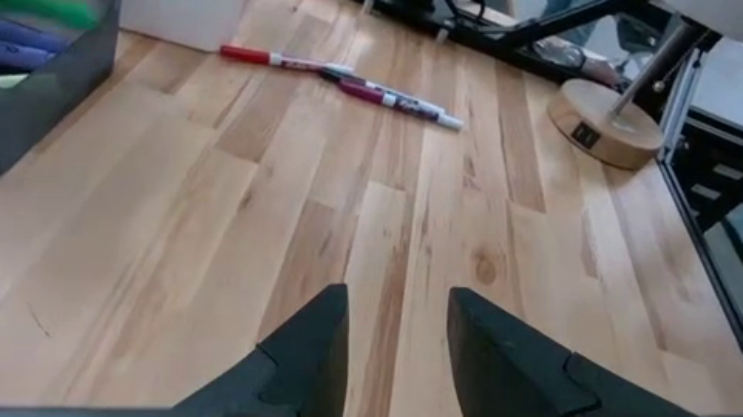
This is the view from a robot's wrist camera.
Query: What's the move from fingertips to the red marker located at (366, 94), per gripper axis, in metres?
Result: Left: 0.006 metres, up: 0.005 metres, forward: 0.434 metres
